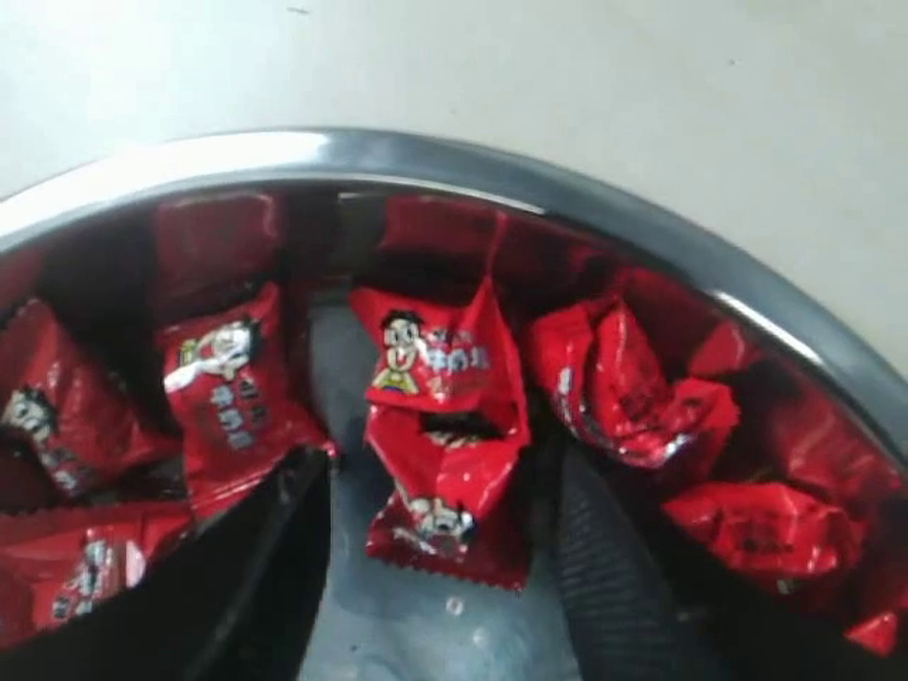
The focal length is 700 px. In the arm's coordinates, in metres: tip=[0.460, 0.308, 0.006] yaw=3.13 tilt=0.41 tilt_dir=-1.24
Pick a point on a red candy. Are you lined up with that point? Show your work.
Red candy: at (451, 490)
Where the gripper would land: (449, 496)
Error right in the picture ≈ 0.001 m
Error up in the picture ≈ 0.003 m
Picture right, in the arm's axes = (cos(yaw), sin(yaw)) = (cos(3.13), sin(3.13)) = (-1.000, 0.012)
Picture up, in the arm's axes = (-sin(yaw), cos(yaw)) = (-0.012, -1.000)
Move = error right * picture right + error up * picture up = 0.001 * (-1.000, 0.012) + 0.003 * (-0.012, -1.000) = (-0.001, -0.003) m
New position = tip + move = (0.460, 0.308) + (-0.001, -0.003) = (0.459, 0.305) m
Distance to move = sqrt((-0.001)^2 + (-0.003)^2) = 0.003 m
Lined up (within 0.02 m)? 0.003 < 0.02, so yes
